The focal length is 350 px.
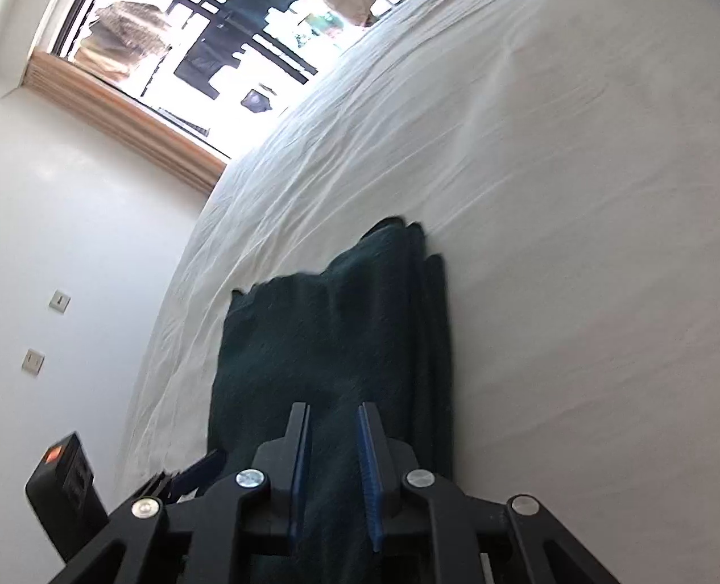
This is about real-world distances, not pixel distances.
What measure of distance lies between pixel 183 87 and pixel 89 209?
84.34 inches

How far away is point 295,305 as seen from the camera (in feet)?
0.843

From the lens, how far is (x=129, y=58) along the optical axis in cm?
189.5

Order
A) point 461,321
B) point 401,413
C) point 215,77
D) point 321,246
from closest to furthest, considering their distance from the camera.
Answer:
point 401,413, point 461,321, point 321,246, point 215,77

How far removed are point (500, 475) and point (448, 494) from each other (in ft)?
0.273

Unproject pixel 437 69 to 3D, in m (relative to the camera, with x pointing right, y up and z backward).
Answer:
(0.113, 0.314, -0.408)

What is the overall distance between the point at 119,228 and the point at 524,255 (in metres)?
2.023

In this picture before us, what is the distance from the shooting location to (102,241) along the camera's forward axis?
4.770ft

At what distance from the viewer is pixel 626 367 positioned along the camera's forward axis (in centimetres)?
11.6

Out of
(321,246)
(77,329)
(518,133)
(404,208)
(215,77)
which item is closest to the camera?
(518,133)

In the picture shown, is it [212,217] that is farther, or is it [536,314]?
[212,217]

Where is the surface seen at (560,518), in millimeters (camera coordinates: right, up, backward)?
(85, -89, -102)

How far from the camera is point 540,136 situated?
218 mm

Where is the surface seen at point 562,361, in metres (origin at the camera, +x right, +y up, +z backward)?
(0.095, -0.030, -0.140)

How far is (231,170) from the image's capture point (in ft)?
3.978

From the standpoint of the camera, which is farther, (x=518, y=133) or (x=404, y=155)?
(x=404, y=155)

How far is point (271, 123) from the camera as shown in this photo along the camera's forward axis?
3.853 feet

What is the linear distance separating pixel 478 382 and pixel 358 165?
31.9 centimetres

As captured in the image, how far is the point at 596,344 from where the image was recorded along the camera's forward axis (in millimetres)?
131

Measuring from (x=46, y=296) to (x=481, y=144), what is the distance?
1.719 m

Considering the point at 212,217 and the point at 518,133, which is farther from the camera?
the point at 212,217

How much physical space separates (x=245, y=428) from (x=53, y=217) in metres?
1.893

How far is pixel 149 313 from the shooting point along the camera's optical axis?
1.504m
